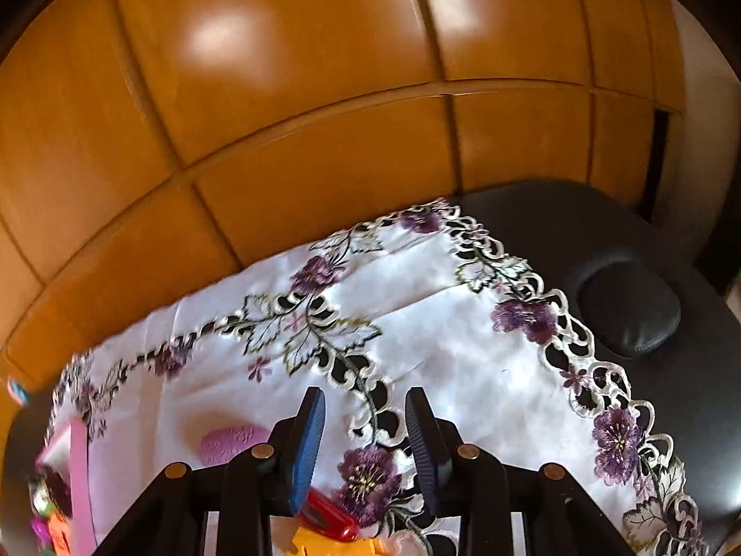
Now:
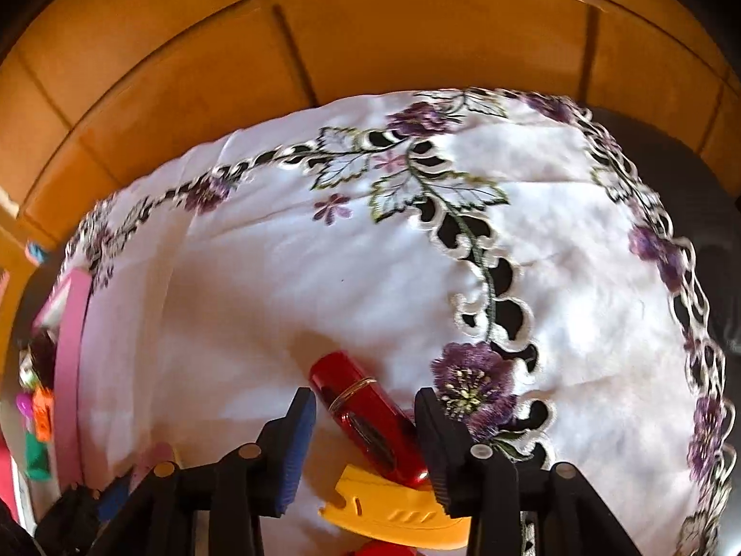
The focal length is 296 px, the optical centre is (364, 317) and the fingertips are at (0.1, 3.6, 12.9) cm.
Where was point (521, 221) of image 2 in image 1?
[392, 346]
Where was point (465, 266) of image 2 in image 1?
[352, 394]
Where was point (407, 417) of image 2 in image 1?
[330, 499]
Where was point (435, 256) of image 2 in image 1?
[331, 392]
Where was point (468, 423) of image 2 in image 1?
[369, 500]
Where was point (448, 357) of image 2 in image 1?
[348, 460]
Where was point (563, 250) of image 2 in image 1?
[428, 356]
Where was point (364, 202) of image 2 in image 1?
[280, 361]
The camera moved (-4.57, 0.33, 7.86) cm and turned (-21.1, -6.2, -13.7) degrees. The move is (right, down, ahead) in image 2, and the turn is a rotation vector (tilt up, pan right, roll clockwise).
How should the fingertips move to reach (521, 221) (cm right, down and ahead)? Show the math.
Same point in image 1: (392, 346)
Lens distortion: too large to triangulate
Depth ≈ 16.3 cm
Right of the camera ≈ 10.0 cm
Down from the camera ≈ -6.1 cm
Offset = (right, down, depth) − fingertips = (10.0, -6.1, 16.3) − (0.1, 3.6, 12.9) = (9.9, -9.7, 3.4) cm
Between the fingers? no
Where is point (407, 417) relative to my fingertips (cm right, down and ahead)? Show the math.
Same point in image 1: (330, 499)
Lens distortion: too large to triangulate
Depth ≈ 11.9 cm
Right of the camera ≈ 1.8 cm
Down from the camera ≈ 4.2 cm
Offset = (right, down, depth) − fingertips = (1.8, 4.2, 11.9) − (0.1, 3.6, 12.9) = (1.7, 0.6, -1.0) cm
Between the fingers? yes
